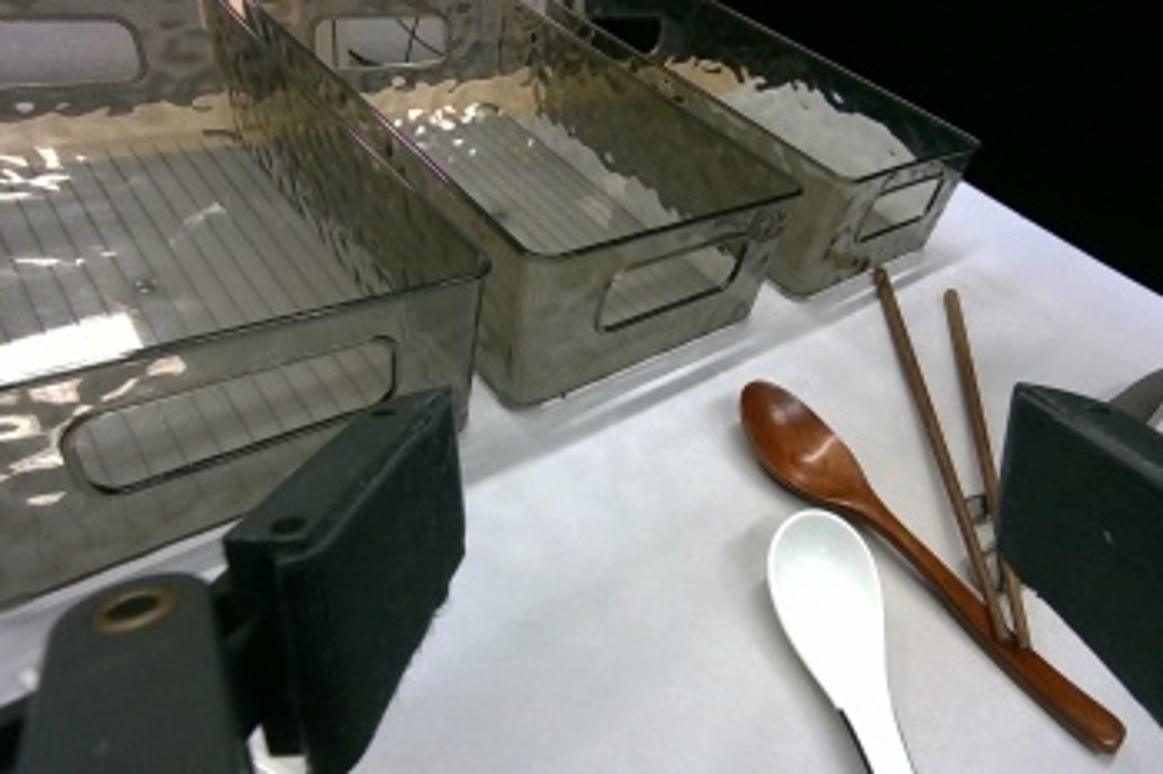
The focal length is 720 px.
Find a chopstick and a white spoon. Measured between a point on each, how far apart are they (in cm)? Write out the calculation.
Chopstick: at (878, 274), depth ≈ 44.1 cm
White spoon: at (822, 579), depth ≈ 25.2 cm
Difference in the image plane ≈ 15.2 cm
Depth difference = 44.1 - 25.2 = 18.9 cm
Straight-line distance = sqrt(difference in the image plane^2 + depth difference^2) = sqrt(15.2^2 + 18.9^2) = 24.3 cm
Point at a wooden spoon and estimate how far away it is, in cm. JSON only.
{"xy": [805, 453], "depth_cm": 29.0}
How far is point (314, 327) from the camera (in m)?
0.198
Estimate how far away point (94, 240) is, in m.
0.304
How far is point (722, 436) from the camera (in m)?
0.312
